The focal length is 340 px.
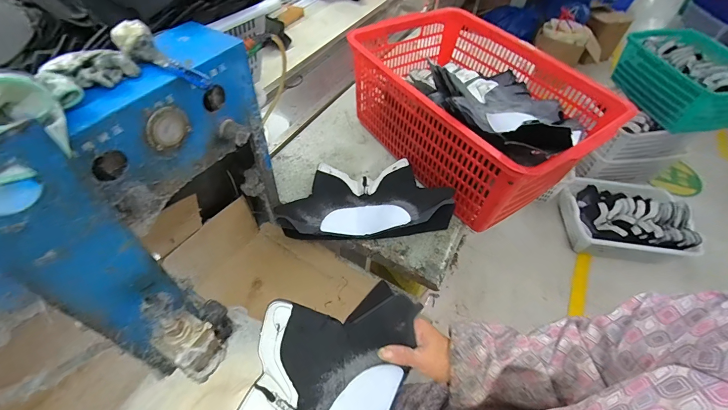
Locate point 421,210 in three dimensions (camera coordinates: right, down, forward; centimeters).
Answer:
(11.6, 1.1, 68.1)

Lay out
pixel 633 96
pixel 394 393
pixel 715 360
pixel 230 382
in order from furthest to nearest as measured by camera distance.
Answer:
pixel 633 96
pixel 230 382
pixel 394 393
pixel 715 360

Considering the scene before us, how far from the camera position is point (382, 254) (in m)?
0.72

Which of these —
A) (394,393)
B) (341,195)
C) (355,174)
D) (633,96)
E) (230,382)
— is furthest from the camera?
(633,96)

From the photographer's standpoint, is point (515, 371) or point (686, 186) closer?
point (515, 371)

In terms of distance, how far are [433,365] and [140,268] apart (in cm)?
31.6

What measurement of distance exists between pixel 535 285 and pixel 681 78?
3.745 feet

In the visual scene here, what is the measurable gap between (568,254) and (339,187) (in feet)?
4.21

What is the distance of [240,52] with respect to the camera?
1.609 feet

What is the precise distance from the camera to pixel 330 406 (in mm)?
402

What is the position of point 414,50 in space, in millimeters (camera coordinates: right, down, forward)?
(165, -503, 1094)

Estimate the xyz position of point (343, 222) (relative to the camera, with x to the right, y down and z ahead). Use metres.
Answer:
(-0.043, 0.036, 0.716)

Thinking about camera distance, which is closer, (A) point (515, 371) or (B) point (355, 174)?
(A) point (515, 371)

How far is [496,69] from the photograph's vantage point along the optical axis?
3.032 feet

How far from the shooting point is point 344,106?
1010 millimetres

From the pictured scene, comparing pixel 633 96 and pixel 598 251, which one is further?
pixel 633 96

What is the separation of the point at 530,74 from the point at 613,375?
2.455ft

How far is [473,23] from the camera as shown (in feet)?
2.96

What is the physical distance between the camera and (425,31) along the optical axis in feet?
3.35

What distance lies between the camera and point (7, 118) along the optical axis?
0.32m

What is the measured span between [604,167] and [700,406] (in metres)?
1.87

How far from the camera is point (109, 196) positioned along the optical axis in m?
0.41

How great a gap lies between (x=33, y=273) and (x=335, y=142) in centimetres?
76.7
